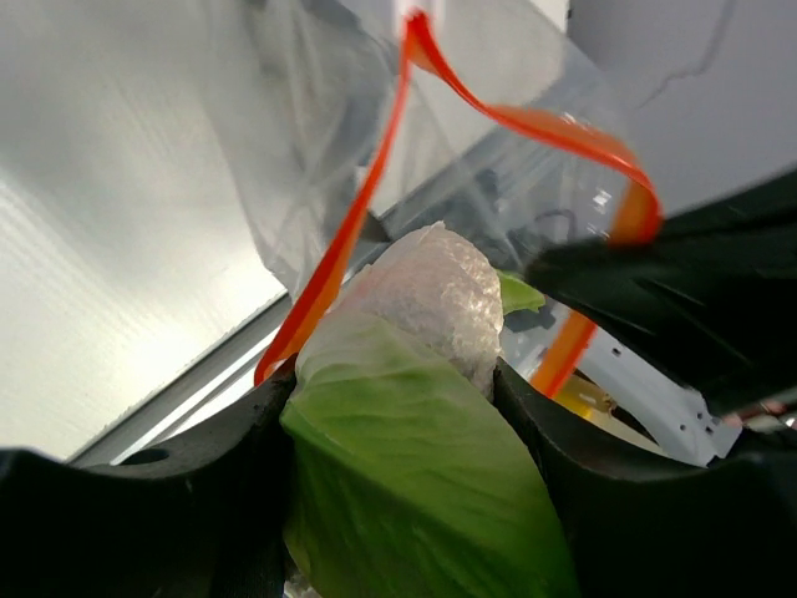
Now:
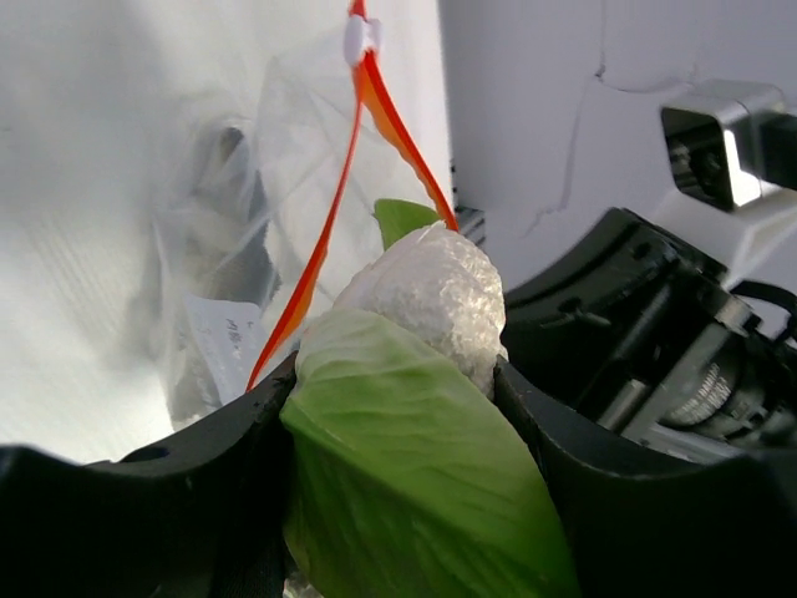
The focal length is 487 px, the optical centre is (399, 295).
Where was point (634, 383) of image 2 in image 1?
moved
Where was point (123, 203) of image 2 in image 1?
[191, 61]
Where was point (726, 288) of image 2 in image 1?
moved
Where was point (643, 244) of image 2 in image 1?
moved
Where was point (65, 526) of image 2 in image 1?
on the gripper
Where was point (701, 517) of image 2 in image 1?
on the gripper
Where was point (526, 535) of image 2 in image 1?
on the gripper
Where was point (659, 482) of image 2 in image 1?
on the gripper
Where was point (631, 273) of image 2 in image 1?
moved
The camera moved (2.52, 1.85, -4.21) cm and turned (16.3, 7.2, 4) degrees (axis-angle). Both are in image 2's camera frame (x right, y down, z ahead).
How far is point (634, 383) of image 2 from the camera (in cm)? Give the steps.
Same point in image 1: it moved, so can't triangulate
Depth ≈ 18.8 cm
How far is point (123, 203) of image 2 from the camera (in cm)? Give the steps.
Same point in image 1: (191, 61)
Lens distortion: small
With the camera's turn undone = (191, 61) rotated by (-16.3, -7.2, -4) degrees = (125, 222)
Parallax in y = 222 - 203 = 19 px
Pixels from centre = 222 - 295 = -73 px
Depth = (focal length × move down - pixels from centre × move ahead) / parallax = (487 × 1.85 - (-73) × (-4.21)) / 19 = (900.95 - 307.33) / 19 = 593.62 / 19 = 31.2 cm
